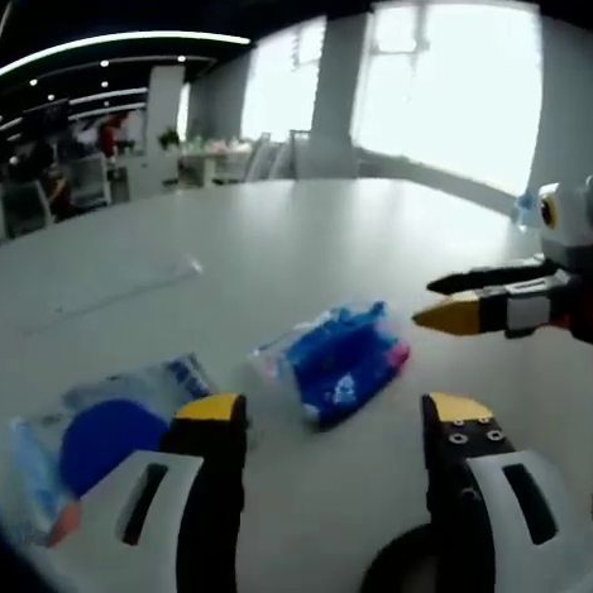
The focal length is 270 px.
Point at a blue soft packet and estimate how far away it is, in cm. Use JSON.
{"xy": [336, 359], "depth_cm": 23.2}
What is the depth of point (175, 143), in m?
2.531
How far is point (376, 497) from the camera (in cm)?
14.1
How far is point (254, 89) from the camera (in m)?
3.194
